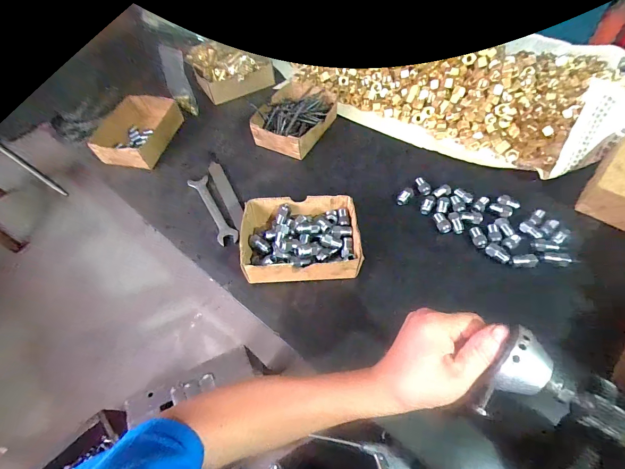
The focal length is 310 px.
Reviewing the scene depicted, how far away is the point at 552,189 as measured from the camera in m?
0.547

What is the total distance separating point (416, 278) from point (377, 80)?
0.464 meters

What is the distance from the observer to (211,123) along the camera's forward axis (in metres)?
0.715

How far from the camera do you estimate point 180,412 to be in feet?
0.923

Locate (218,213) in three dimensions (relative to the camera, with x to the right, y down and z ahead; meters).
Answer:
(-0.168, -0.038, 0.560)

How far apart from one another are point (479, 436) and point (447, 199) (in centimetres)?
34.5

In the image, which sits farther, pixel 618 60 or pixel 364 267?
pixel 618 60

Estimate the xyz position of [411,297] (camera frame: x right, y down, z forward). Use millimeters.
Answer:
(149, 94, 467)

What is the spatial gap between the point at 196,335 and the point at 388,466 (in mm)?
828

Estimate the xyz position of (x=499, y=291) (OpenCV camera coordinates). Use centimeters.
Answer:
(26.7, 8.1, 44.5)

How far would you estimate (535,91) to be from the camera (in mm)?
625

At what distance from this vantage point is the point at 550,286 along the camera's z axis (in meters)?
0.437

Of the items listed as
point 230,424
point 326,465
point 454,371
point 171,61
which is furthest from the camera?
point 171,61

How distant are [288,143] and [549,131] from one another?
1.619ft

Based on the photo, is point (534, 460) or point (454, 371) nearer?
point (454, 371)

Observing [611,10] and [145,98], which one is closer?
[145,98]

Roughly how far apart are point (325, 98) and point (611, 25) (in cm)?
191.2

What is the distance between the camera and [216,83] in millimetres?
741

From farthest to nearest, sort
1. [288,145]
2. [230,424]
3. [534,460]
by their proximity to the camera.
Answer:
[288,145] → [534,460] → [230,424]

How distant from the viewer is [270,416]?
0.279 m

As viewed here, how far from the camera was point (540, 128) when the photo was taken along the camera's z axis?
0.591m

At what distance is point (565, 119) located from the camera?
58.9cm

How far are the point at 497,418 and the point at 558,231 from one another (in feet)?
1.000
